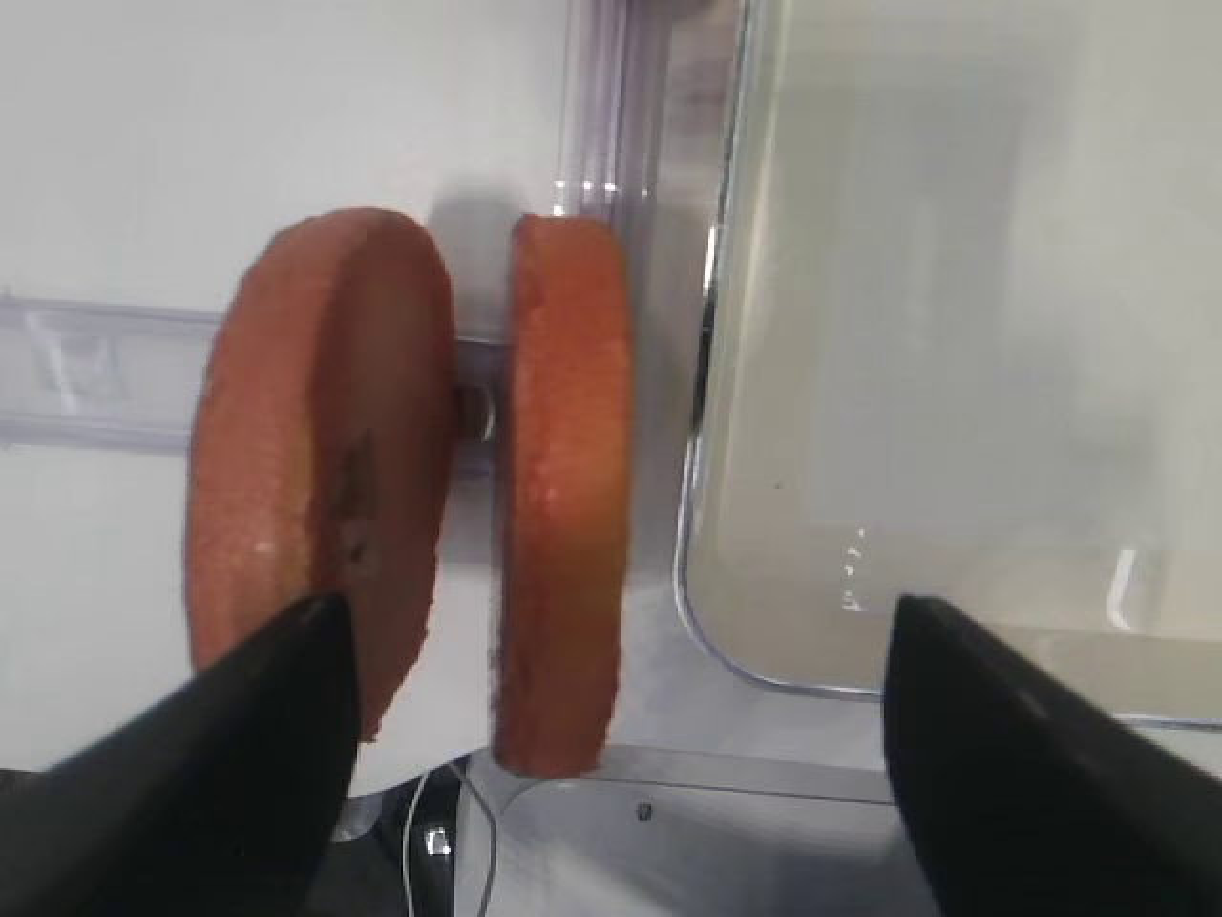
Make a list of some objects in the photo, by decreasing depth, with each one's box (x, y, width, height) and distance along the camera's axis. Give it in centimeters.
- clear plastic strip: [0, 294, 502, 182], 22.4 cm
- clear plastic container: [680, 0, 542, 726], 21.2 cm
- clear plastic strip: [552, 0, 78, 218], 20.0 cm
- brown half-round block: [185, 208, 271, 531], 12.9 cm
- brown half-round block: [495, 216, 137, 562], 12.6 cm

